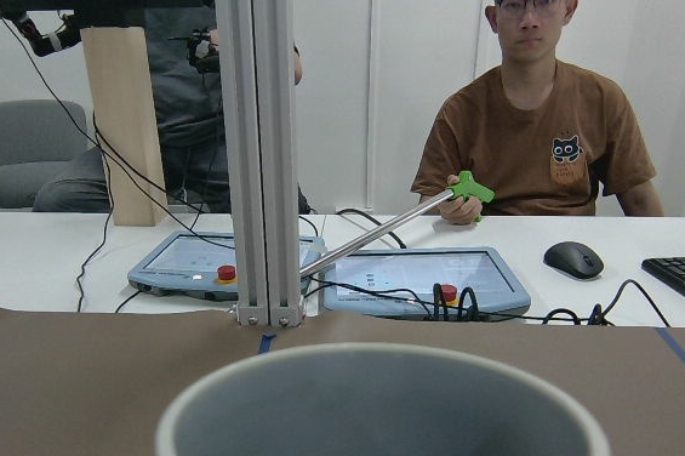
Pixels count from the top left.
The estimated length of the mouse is 95 mm.
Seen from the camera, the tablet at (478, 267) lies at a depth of 913 mm.
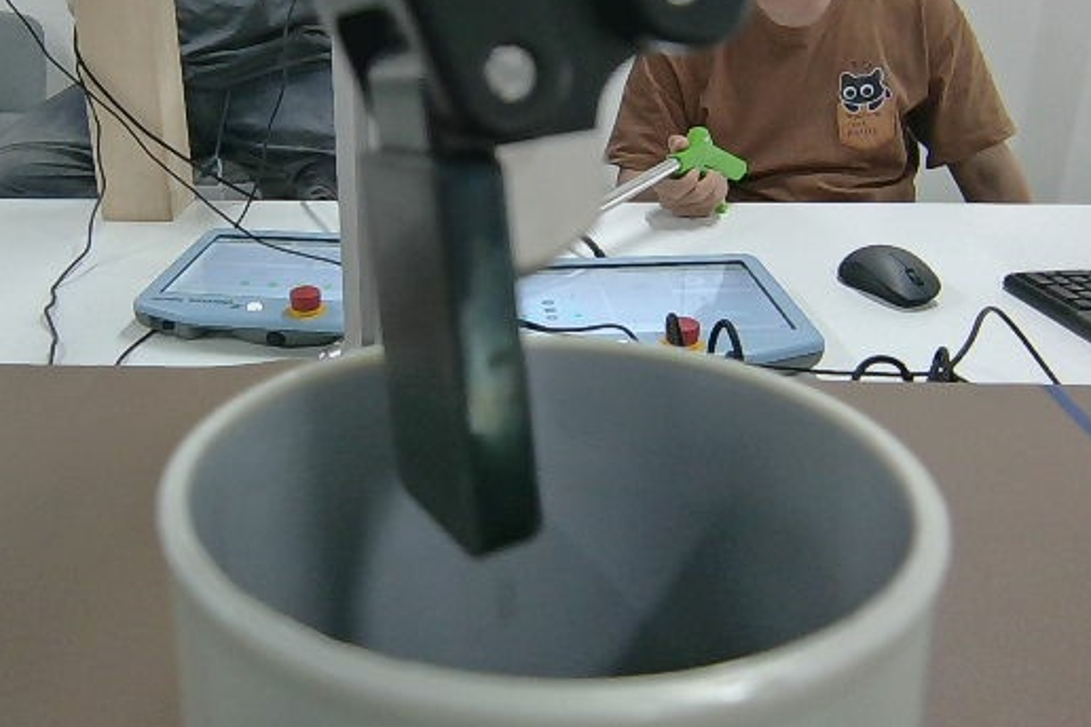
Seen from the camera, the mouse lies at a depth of 985 mm.
